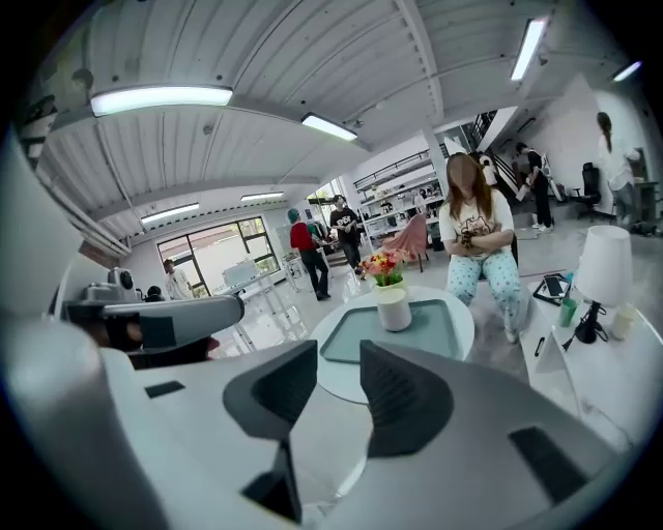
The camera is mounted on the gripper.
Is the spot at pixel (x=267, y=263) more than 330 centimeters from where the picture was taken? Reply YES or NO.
YES
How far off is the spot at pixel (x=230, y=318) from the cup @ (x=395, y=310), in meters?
0.352 meters
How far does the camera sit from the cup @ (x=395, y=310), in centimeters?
36.5 centimeters
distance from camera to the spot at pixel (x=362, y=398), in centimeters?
24.0 centimeters
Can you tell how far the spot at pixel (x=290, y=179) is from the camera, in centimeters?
378.7 centimeters
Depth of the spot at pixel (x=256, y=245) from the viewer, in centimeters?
491.1 centimeters
